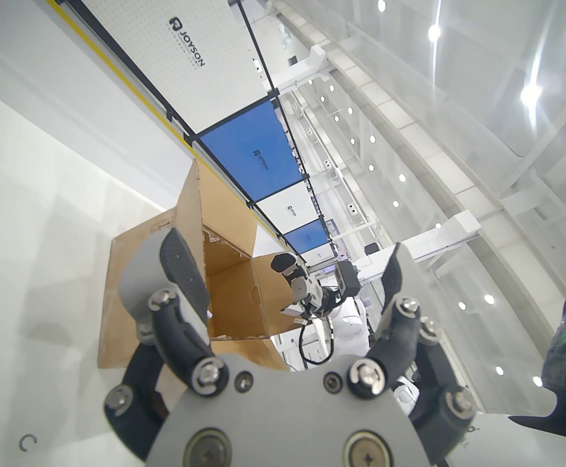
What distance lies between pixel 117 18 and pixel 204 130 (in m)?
1.111

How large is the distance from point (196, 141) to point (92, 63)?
3.752ft

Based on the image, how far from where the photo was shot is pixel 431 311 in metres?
0.084

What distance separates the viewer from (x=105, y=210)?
41.6 centimetres

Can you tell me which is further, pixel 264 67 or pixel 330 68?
pixel 330 68

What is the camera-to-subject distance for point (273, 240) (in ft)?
14.345

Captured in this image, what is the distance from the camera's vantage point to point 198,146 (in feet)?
8.367

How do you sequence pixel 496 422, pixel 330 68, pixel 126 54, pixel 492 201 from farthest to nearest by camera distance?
pixel 330 68 > pixel 492 201 > pixel 126 54 > pixel 496 422

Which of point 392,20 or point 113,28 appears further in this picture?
point 392,20

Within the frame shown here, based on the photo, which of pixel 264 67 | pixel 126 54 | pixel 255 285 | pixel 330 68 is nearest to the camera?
pixel 255 285

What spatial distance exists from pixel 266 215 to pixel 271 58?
5.803 metres

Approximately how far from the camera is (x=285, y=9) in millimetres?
6598

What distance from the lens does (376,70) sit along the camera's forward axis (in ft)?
19.270

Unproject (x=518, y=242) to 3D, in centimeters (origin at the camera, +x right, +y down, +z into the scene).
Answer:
(493.5, 19.6, 418.9)

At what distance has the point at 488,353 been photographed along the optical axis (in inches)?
199.64

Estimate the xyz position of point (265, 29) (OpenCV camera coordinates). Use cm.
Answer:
(-77.7, -639.9, 629.9)

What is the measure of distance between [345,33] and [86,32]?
23.894ft

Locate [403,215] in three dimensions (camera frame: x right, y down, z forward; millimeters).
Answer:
(3586, -552, 6605)

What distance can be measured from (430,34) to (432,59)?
0.493 meters

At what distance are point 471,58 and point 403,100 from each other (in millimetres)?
2053

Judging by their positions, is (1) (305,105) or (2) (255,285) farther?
(1) (305,105)

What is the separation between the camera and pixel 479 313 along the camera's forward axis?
17.287 ft

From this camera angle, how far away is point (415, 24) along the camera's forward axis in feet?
13.948
